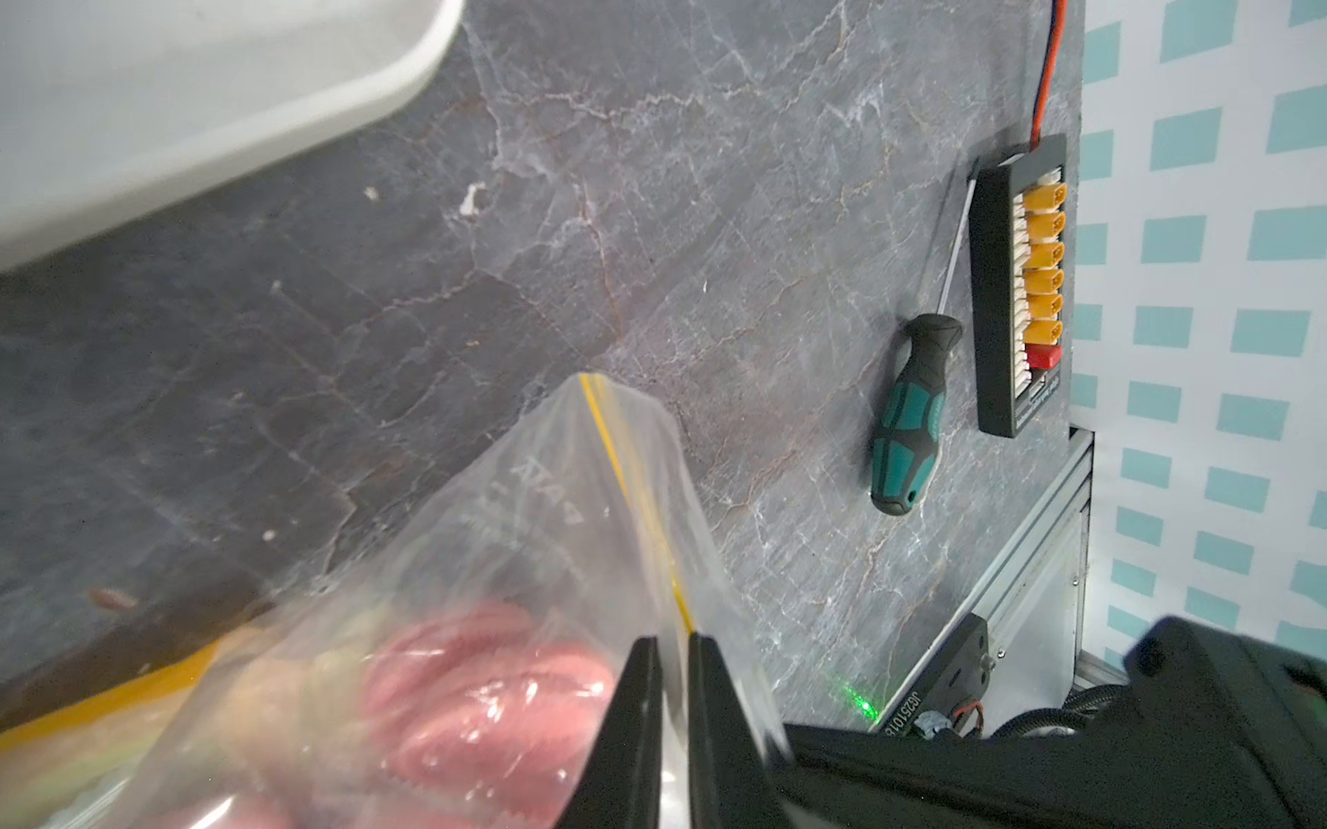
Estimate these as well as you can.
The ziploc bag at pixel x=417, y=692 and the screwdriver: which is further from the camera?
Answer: The screwdriver.
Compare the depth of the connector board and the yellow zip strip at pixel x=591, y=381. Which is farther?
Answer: The connector board.
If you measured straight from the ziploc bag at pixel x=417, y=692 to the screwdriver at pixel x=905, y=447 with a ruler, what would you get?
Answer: 0.193 m.
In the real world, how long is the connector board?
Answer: 0.141 m.
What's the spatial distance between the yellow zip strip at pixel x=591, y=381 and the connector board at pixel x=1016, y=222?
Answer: 0.231 m.
